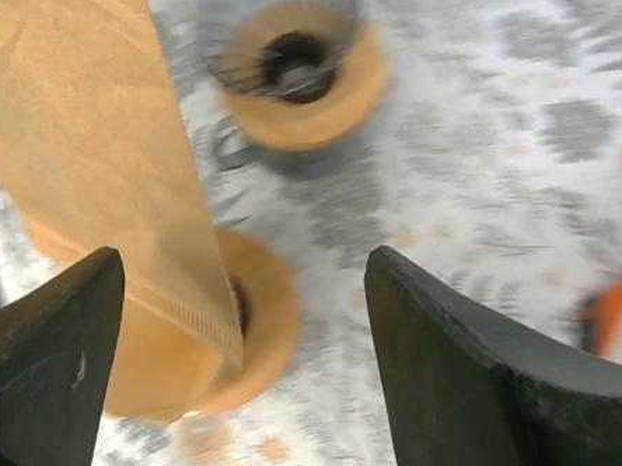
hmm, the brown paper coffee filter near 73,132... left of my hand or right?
Looks like left.
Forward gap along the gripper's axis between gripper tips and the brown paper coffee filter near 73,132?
Still 1.1 inches.
